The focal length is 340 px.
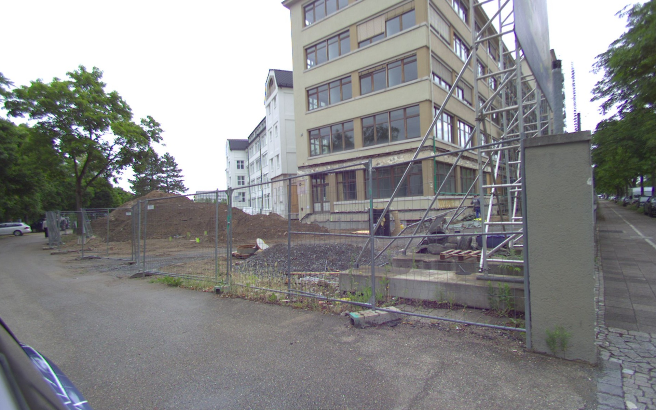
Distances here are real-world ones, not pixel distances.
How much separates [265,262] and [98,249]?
1382 cm

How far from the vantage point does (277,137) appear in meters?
45.5

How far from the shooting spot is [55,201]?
58.9 m

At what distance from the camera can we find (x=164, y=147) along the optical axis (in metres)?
25.5

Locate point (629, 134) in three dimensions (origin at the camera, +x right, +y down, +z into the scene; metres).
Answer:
(20.01, -4.41, 22.22)

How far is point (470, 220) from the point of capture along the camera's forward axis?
76.6 ft

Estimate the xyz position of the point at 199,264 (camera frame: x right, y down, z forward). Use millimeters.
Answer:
(-3850, 1844, 10618)

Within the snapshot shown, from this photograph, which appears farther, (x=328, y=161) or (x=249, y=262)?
(x=328, y=161)

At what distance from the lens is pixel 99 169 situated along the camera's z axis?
25.4 m

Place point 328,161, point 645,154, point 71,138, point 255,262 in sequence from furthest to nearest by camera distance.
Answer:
point 328,161, point 71,138, point 645,154, point 255,262

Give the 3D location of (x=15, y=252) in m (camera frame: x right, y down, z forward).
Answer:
(-17.35, 2.66, 19.24)

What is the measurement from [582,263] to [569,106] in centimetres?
138

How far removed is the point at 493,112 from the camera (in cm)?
463

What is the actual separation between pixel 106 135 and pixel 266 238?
15013 millimetres

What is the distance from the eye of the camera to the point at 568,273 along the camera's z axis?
210 inches

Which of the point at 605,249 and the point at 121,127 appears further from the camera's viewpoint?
the point at 121,127

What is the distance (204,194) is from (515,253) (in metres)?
6.24

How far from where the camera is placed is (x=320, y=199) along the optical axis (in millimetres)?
31241

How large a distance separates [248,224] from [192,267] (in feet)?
36.9

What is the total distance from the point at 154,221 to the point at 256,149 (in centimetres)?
5425

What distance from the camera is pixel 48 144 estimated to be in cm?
2243

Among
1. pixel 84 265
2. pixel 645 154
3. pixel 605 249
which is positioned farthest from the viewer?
pixel 645 154

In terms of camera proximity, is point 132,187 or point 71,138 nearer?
point 71,138
